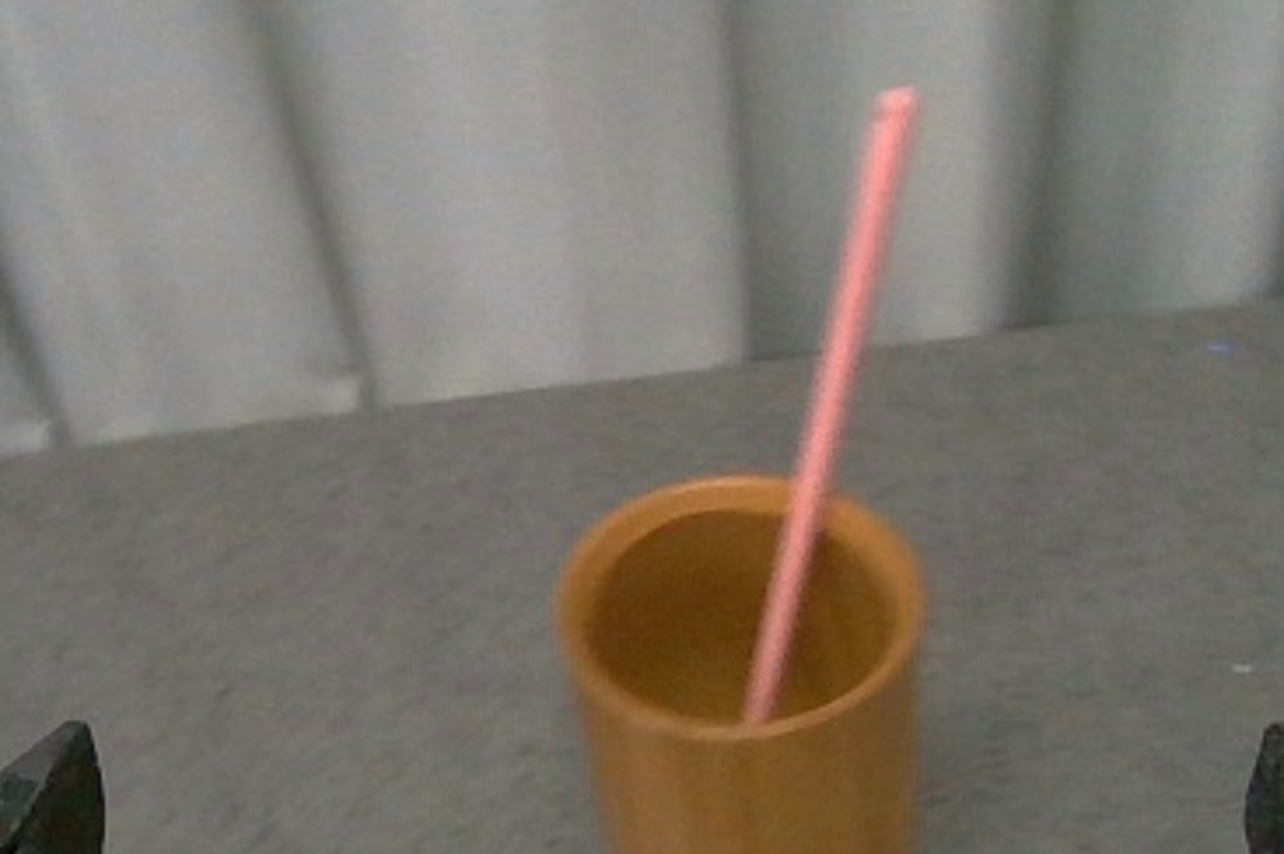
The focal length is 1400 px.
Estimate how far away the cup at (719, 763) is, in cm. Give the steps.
True size ~ 7.2 cm
Edge pixels: (593, 763), (914, 763)
Apparent size = 914 - 593 = 321 px
Distance = focal length * true size / apparent size = 1400 * 7.2 / 321 = 31.4 cm
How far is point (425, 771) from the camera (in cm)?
44.8
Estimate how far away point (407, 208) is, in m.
0.576
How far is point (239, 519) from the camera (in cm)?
56.5
